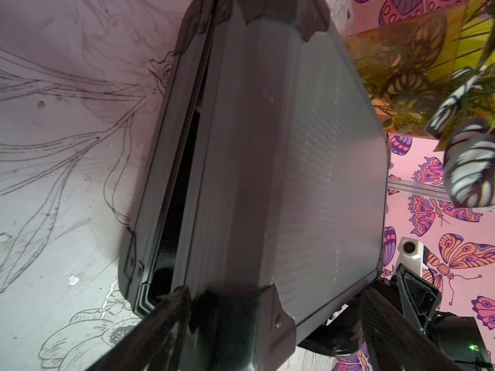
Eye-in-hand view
* **the large grey case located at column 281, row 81 depth along approach from the gripper tips:** 5 centimetres
